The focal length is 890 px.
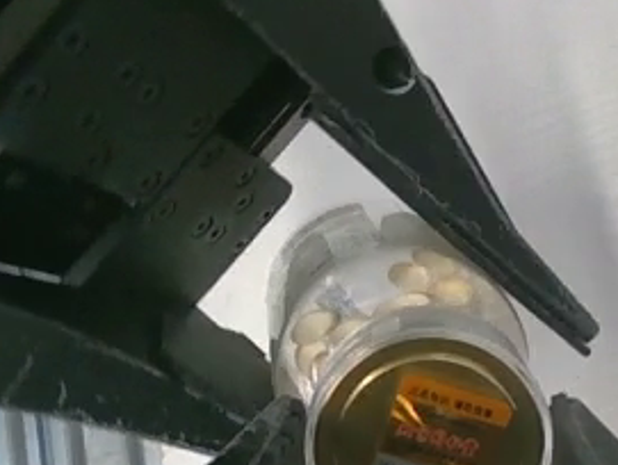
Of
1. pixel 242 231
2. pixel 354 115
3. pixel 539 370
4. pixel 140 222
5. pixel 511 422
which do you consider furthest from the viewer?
pixel 539 370

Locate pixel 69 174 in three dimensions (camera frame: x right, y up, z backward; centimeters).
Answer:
(-4.0, 0.9, -15.9)

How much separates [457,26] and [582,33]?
0.161 ft

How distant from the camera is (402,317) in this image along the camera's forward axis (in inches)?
5.56

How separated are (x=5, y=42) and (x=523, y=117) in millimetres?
212

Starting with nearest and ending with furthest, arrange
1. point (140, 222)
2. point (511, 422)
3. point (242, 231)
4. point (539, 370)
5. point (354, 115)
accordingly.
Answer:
point (511, 422) → point (354, 115) → point (140, 222) → point (242, 231) → point (539, 370)

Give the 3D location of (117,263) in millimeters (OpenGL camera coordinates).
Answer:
(-39, -7, -190)

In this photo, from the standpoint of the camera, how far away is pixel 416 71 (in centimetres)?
16.3

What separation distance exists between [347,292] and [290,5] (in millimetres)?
54

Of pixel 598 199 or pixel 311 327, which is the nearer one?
pixel 311 327

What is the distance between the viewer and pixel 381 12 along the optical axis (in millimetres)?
155

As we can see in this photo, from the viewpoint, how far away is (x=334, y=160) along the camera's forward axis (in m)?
0.35

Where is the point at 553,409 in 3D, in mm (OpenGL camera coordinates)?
(38, -28, -135)

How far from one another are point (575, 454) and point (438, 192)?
0.07m

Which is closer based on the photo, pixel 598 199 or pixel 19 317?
pixel 19 317

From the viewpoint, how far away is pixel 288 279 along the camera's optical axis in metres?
0.20

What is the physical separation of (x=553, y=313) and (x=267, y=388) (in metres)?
0.06

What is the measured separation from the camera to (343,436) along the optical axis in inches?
5.43

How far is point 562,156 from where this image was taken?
0.30m

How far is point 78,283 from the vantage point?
18.2 centimetres

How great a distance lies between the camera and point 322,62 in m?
0.15

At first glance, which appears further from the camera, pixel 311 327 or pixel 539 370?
pixel 539 370

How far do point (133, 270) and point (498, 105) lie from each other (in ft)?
0.56
